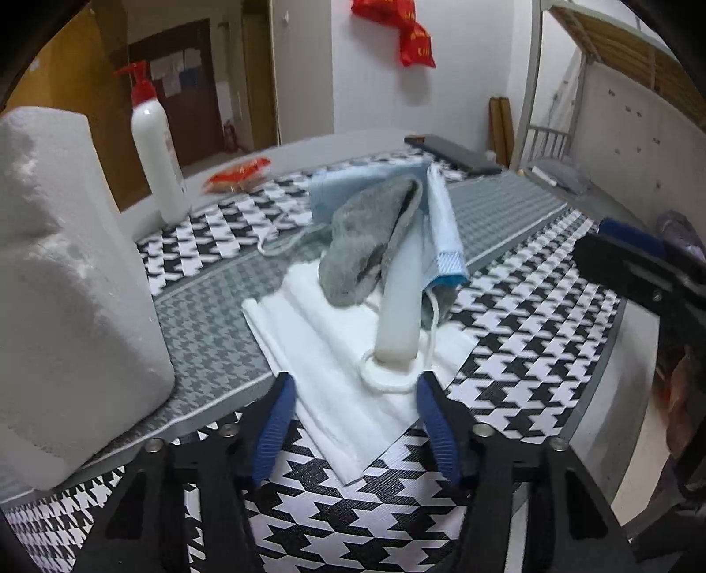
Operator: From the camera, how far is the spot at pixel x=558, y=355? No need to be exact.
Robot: ~0.14 m.
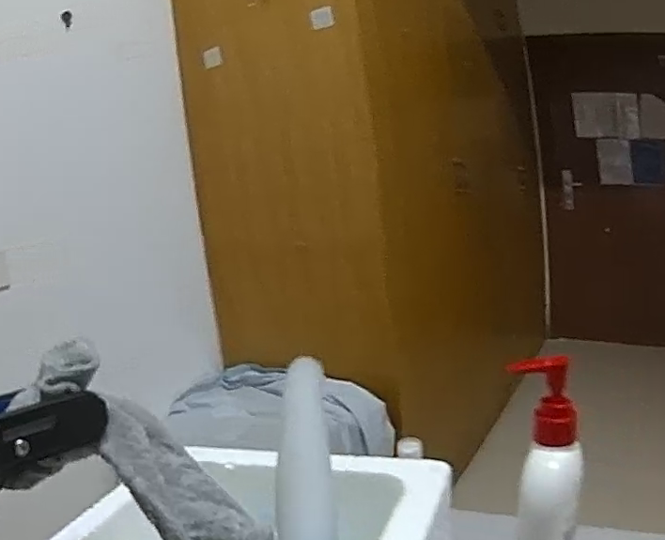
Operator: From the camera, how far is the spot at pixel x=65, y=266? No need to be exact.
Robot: ~1.29 m.
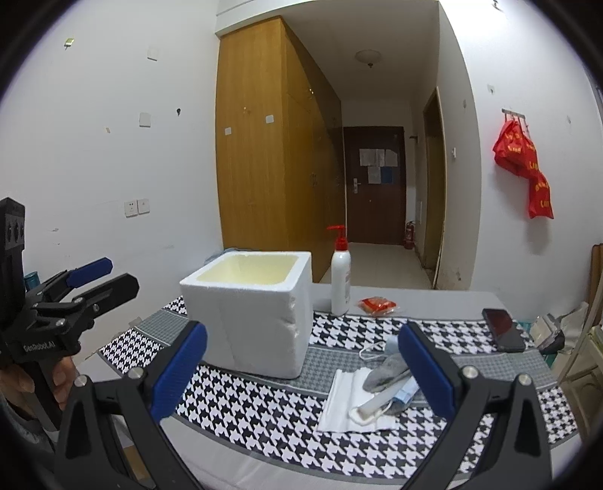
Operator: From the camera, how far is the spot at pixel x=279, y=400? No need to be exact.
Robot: ~0.29 m.
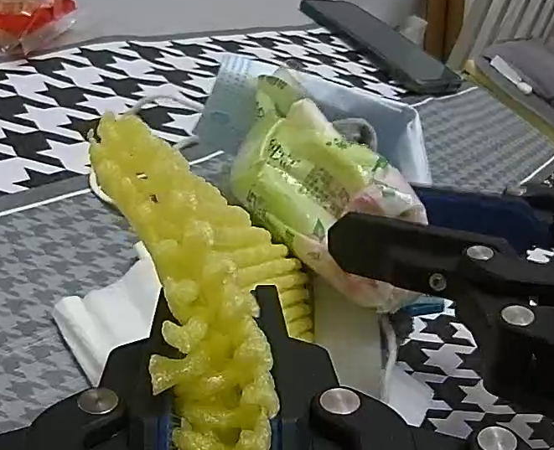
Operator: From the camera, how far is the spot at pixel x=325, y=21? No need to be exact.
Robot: ~0.45 m.
